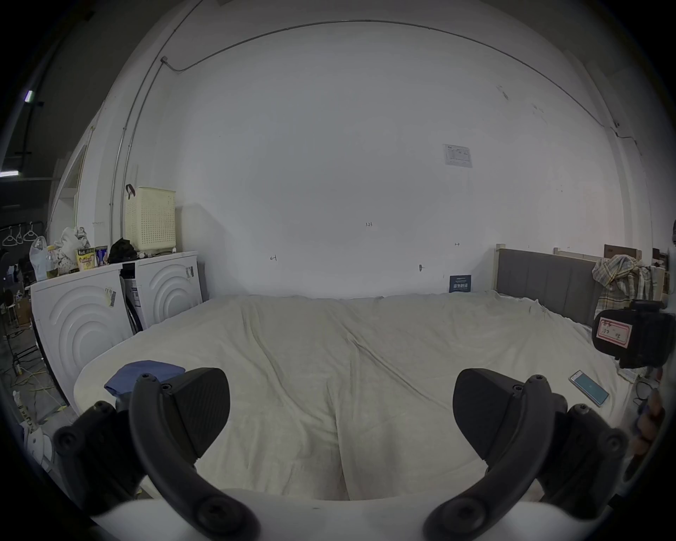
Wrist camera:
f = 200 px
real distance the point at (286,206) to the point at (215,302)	77 centimetres
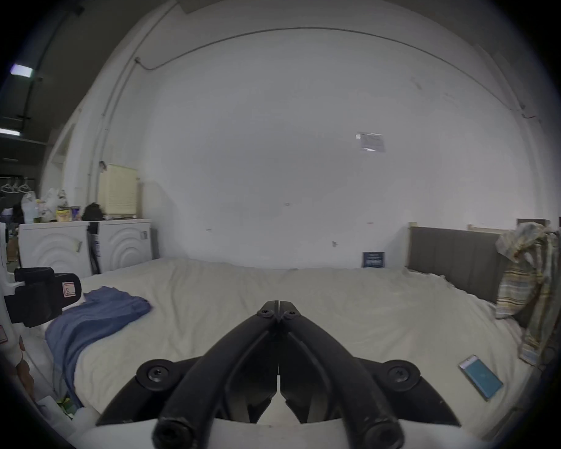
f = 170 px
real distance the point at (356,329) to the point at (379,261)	87 centimetres
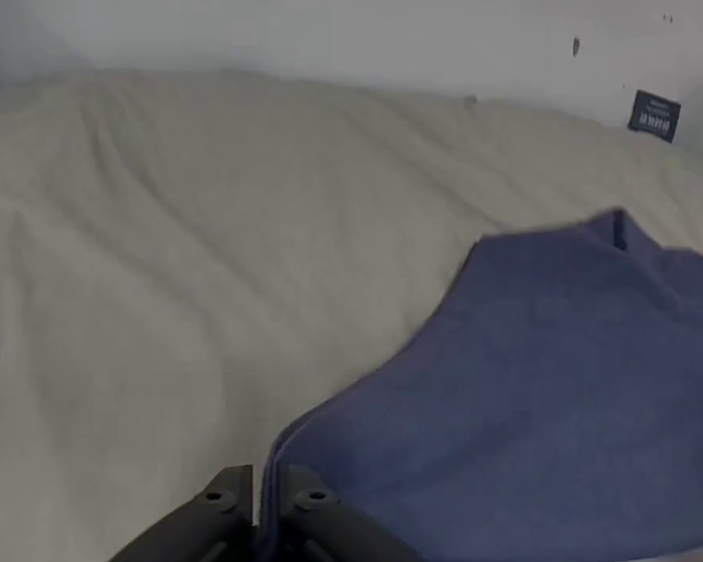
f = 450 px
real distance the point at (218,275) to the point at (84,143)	36 centimetres
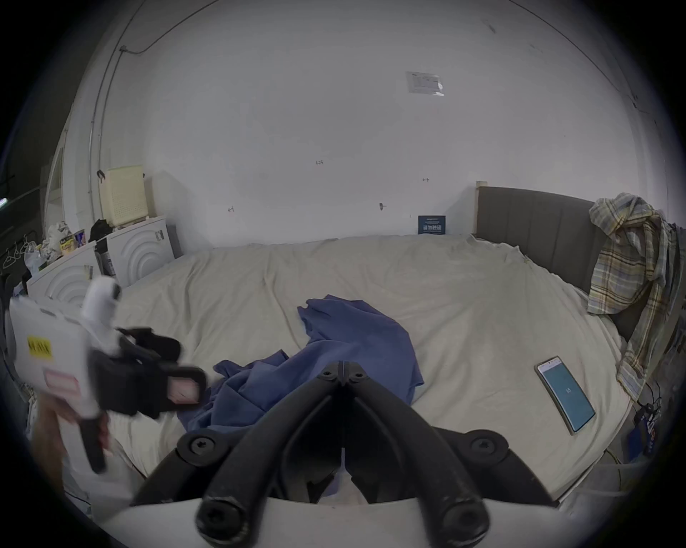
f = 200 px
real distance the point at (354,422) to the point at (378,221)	116 centimetres
